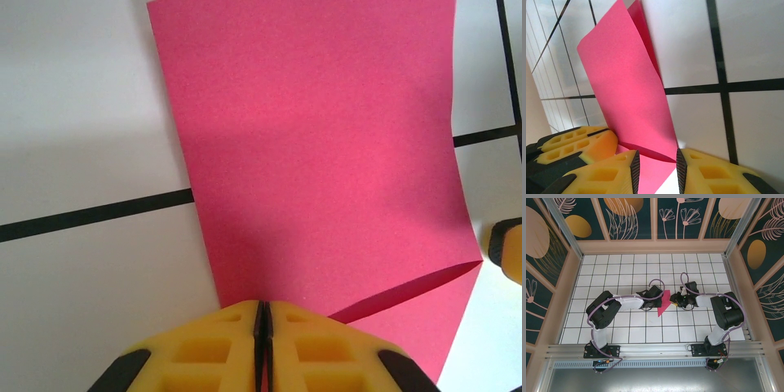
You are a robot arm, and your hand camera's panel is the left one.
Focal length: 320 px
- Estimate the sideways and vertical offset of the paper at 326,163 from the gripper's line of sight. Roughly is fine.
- right: 2 cm; up: 4 cm
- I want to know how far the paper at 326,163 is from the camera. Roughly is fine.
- 10 cm
